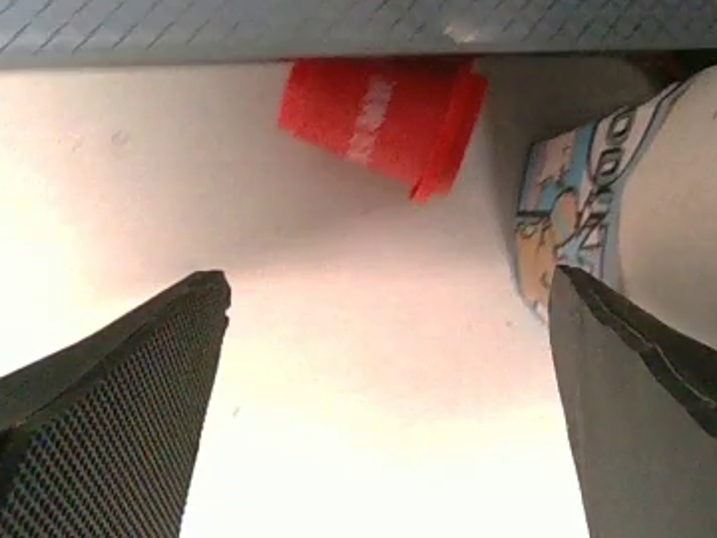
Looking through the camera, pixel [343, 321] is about 19.7 centimeters away.
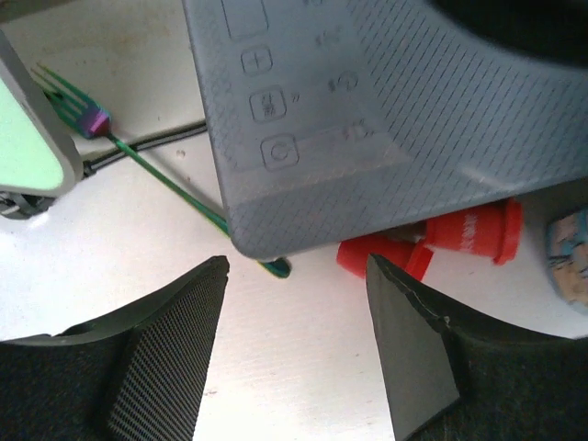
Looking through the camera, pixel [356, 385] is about 19.5 centimeters away.
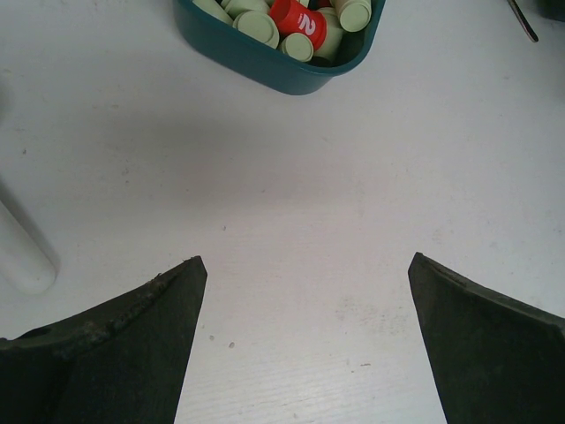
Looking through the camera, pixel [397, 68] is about 34.9 centimeters away.
